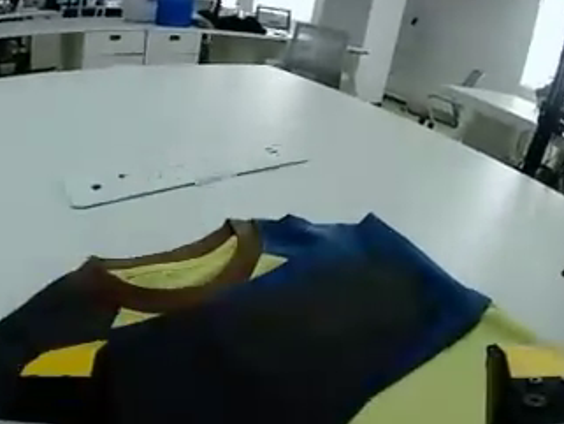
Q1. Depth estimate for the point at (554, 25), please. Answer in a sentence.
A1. In camera coordinates, the point at (554, 25) has a depth of 317.7 centimeters.

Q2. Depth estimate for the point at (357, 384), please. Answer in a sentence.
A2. In camera coordinates, the point at (357, 384) has a depth of 19.2 centimeters.

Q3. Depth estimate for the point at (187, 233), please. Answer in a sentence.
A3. In camera coordinates, the point at (187, 233) has a depth of 29.5 centimeters.

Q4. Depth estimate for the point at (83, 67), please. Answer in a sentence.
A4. In camera coordinates, the point at (83, 67) has a depth of 177.1 centimeters.

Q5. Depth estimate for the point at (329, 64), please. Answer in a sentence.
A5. In camera coordinates, the point at (329, 64) has a depth of 266.6 centimeters.

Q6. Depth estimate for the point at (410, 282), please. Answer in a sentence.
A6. In camera coordinates, the point at (410, 282) has a depth of 27.3 centimeters.

